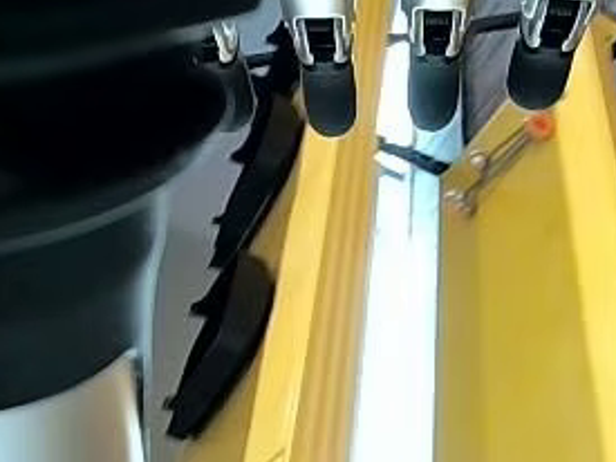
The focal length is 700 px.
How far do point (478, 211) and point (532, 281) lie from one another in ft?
0.865

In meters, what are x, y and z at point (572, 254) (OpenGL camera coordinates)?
(0.315, -0.028, -0.809)

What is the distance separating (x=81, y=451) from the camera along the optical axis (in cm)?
7.0

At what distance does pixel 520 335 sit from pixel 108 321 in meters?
0.875

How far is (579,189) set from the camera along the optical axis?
2.745 ft

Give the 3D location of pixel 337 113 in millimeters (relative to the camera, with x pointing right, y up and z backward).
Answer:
(8, 30, -184)

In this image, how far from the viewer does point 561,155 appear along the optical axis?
901 mm

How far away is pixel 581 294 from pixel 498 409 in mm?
207

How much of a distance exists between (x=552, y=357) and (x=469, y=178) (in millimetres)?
480

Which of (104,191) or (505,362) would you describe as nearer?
(104,191)

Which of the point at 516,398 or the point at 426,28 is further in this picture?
the point at 516,398

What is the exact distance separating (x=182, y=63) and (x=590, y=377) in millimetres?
735

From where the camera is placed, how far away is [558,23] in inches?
5.66

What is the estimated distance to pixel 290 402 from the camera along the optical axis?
45.8cm

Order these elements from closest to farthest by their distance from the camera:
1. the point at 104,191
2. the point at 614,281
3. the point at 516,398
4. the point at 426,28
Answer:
the point at 104,191
the point at 426,28
the point at 614,281
the point at 516,398

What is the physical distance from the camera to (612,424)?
651 mm

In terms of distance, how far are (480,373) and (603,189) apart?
0.329m

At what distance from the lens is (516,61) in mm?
164

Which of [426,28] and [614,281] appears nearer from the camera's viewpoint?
[426,28]

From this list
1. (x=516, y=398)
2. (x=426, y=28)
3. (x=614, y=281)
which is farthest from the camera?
(x=516, y=398)

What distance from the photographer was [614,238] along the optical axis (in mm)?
731

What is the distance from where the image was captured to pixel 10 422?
0.215ft

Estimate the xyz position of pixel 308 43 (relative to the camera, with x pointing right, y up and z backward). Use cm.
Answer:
(0.0, 4.3, -16.4)
